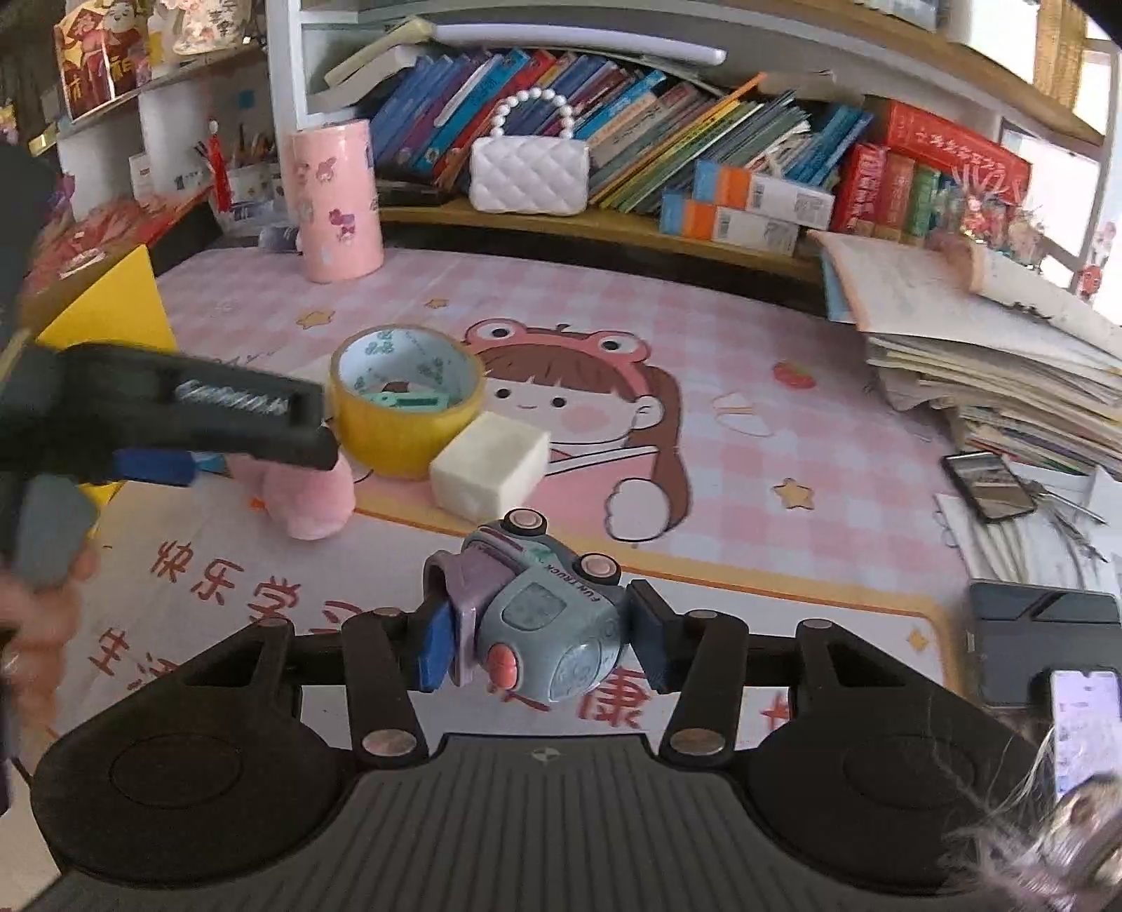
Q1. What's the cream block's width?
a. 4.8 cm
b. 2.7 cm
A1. a

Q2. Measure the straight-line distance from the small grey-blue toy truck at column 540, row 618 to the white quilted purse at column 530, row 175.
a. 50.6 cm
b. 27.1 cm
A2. a

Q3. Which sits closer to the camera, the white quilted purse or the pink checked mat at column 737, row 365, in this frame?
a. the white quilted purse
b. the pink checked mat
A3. b

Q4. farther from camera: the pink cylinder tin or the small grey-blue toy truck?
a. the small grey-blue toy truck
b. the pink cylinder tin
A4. b

